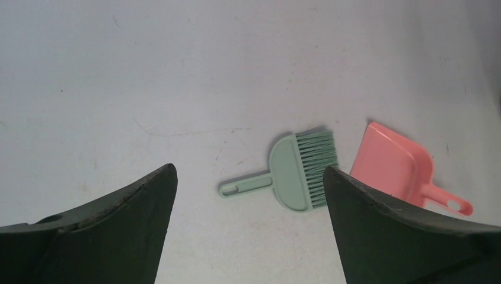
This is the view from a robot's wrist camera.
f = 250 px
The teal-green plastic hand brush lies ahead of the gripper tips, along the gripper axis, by 162 mm.
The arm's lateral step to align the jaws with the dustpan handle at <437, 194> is 310 mm to the right.
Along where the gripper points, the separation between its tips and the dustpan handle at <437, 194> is 117 mm.
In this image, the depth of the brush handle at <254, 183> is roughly 376 mm.
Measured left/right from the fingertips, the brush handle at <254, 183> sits 7 mm to the right.
